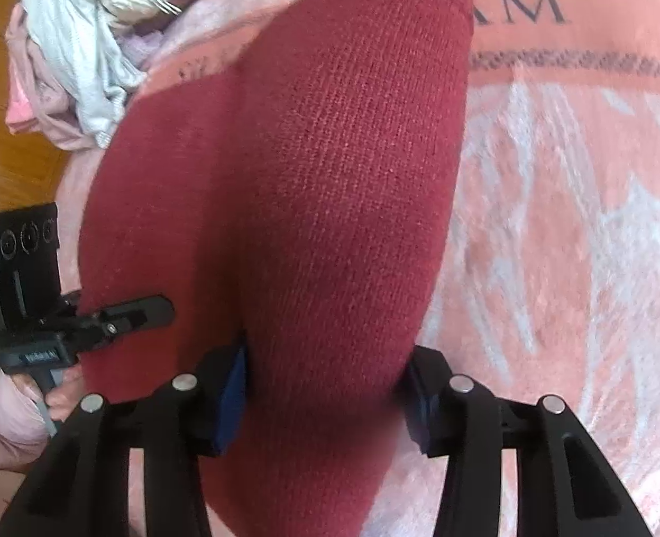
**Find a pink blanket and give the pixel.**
(x=587, y=240)

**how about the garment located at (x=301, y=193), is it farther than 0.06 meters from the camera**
yes

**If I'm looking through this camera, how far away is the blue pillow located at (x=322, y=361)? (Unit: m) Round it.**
not in frame

